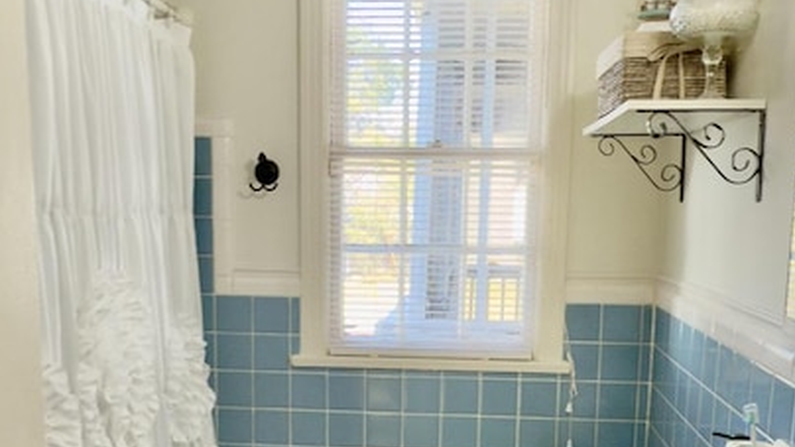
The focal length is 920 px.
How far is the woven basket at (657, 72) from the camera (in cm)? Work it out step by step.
Edge pixels: (596, 72), (704, 72)
Physical size: about 21.9 cm
Apparent size = 704 - 596 = 108 px
Distance = focal length * physical size / apparent size = 920 * 21.9 / 108 = 186.6 cm
